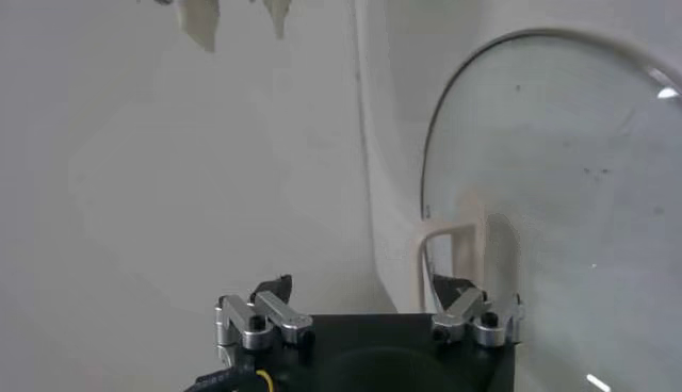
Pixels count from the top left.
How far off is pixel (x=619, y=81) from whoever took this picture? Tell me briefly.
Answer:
Close to 0.148 m.
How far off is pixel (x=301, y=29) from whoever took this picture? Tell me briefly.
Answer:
Close to 0.557 m.
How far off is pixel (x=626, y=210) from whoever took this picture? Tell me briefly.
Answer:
Close to 0.155 m.
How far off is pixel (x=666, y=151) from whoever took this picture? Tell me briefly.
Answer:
Close to 0.136 m.
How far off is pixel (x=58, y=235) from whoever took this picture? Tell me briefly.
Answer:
Close to 0.585 m.
